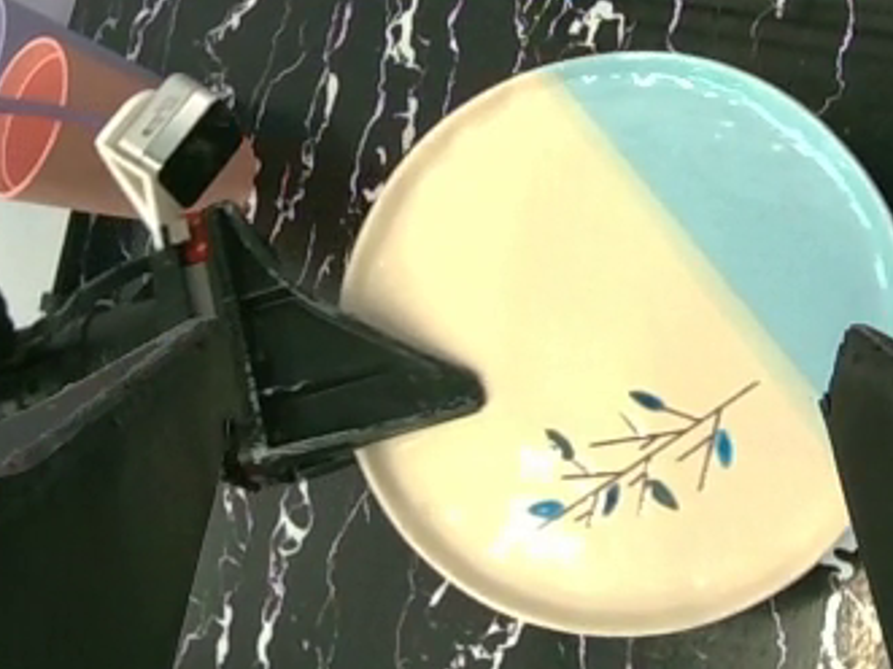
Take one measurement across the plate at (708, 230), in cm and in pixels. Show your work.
True size ~ 20.5 cm
Edge pixels: (601, 58), (666, 634)
Apparent size = sqrt((666 - 601)**2 + (634 - 58)**2) = 580 px
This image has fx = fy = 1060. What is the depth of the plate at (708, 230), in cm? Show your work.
Depth = focal length * true size / apparent size = 1060 * 20.5 / 580 = 37.5 cm
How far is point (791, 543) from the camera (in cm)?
33.6
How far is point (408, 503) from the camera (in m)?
0.400
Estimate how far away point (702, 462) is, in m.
0.359
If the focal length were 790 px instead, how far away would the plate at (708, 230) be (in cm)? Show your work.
Depth = focal length * true size / apparent size = 790 * 20.5 / 580 = 27.9 cm
